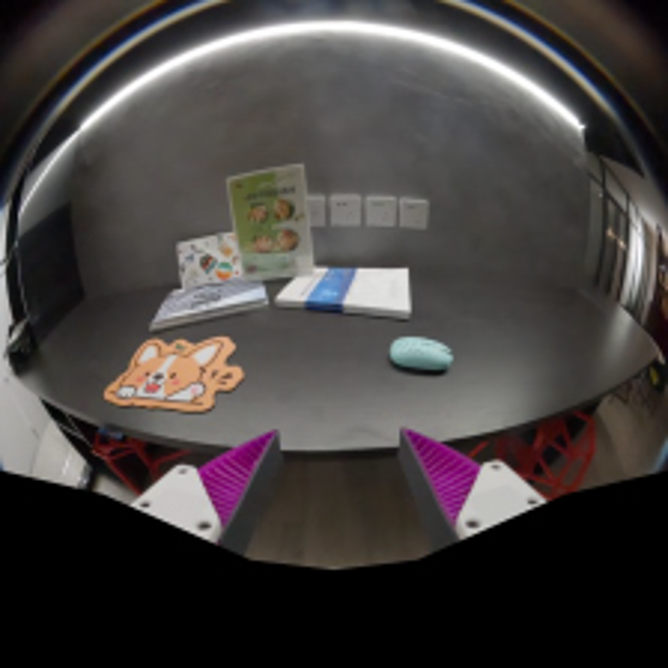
Say the depth of the worktop seen at (x=448, y=413).
=> roughly 321 mm
Tell me how far into the scene the mouse seen at (x=421, y=353) sits, measured from the camera.
=> roughly 391 mm
Less than 300 mm between the lens and the point at (x=508, y=335)?
=> no
hey which is further back, the point at (x=502, y=249) or the point at (x=228, y=511)
=> the point at (x=502, y=249)
